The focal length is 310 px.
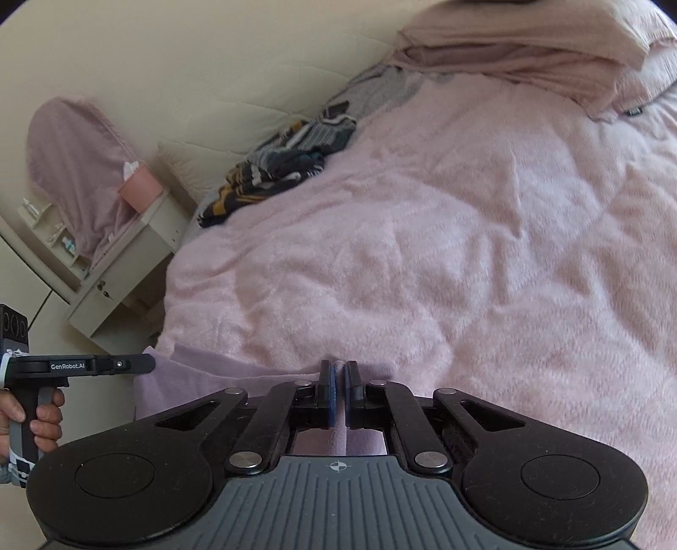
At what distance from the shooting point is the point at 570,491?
3.9 cm

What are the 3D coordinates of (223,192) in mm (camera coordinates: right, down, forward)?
(-238, -213, 604)

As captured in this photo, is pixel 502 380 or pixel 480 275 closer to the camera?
pixel 502 380

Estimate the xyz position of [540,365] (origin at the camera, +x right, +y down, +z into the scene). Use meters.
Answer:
(0.124, 0.043, 0.162)

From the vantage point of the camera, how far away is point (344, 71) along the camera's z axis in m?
0.790

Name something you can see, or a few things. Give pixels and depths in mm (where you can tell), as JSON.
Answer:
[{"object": "pink box", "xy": [140, 186], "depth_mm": 850}, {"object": "cream nightstand", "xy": [126, 270], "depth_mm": 844}, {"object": "garment", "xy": [211, 374]}]

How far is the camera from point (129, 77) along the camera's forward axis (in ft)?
2.329

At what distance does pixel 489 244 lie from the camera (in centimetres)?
24.6

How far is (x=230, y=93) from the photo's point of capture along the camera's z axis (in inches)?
30.90

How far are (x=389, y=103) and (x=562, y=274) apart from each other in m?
0.562

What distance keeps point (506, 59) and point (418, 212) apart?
16.68 inches

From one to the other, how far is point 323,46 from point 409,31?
27.7cm

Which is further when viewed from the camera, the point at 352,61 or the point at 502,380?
the point at 352,61

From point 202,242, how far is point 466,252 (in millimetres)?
484

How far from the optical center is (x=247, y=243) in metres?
0.460

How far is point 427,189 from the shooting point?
34.4cm

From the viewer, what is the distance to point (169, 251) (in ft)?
2.839
